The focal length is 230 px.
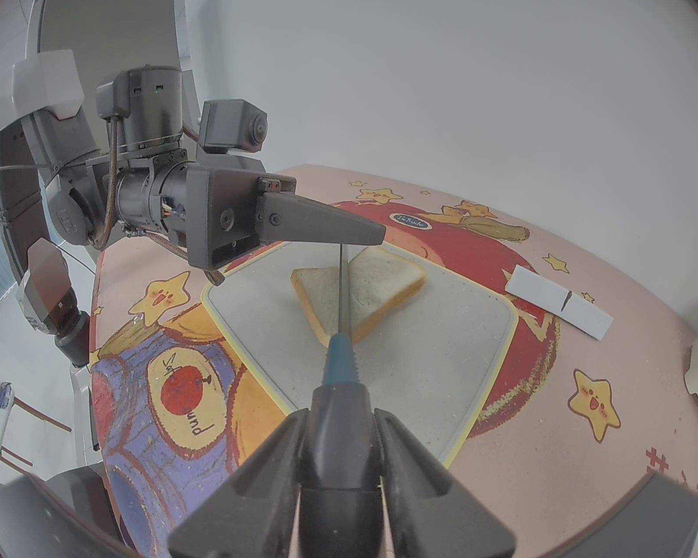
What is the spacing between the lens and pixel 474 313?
0.588ft

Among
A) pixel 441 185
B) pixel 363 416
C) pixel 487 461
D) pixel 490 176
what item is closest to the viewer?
pixel 363 416

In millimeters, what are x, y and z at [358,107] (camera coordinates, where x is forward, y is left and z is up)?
(443, -24, 385)

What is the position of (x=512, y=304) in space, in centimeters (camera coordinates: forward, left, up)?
(18.5, -15.3, -2.1)

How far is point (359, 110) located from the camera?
1.464ft

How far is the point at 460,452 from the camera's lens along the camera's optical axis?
0.331 ft

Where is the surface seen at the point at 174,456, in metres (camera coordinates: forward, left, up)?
(0.094, 0.112, -0.111)

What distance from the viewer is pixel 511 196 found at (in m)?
0.337

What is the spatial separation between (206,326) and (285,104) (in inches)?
27.04

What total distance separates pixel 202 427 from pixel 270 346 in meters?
0.075

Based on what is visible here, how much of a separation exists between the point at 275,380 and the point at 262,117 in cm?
17.6

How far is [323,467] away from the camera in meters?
0.052

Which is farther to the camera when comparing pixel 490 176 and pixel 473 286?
pixel 490 176

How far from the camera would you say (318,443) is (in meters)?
0.058

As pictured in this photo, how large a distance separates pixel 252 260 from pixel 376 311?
16.3 centimetres

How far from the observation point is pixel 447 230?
0.297 meters

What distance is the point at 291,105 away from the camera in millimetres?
557

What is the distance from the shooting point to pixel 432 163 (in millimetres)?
408

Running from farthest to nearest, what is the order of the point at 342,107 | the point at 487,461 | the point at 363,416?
the point at 342,107, the point at 487,461, the point at 363,416

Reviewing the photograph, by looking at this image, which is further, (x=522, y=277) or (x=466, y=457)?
(x=522, y=277)

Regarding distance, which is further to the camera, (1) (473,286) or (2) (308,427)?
(1) (473,286)

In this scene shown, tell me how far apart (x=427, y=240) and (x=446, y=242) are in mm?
24

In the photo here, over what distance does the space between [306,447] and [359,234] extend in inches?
4.18
